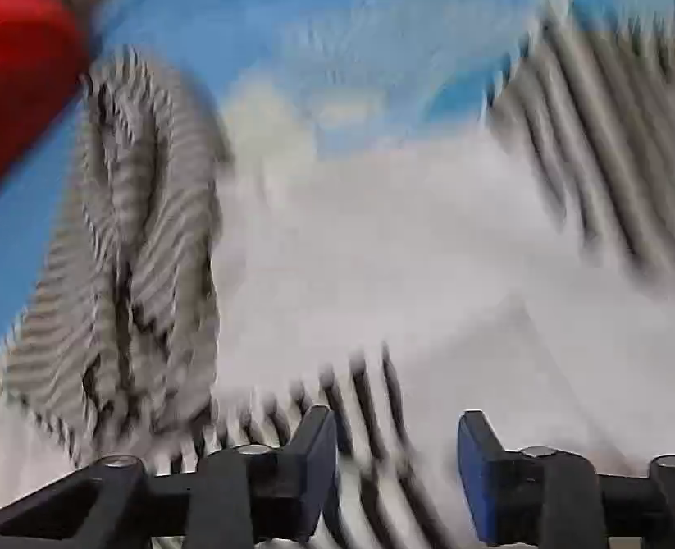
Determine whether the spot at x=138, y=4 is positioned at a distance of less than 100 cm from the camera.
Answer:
Yes
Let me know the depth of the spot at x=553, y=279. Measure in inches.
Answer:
~9.4 in
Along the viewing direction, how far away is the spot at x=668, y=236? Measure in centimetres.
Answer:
~21.8 cm
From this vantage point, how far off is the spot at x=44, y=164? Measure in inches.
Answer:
~25.0 in
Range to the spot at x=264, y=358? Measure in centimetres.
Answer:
~30.5 cm
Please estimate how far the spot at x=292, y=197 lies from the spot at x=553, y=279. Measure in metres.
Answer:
~0.165 m
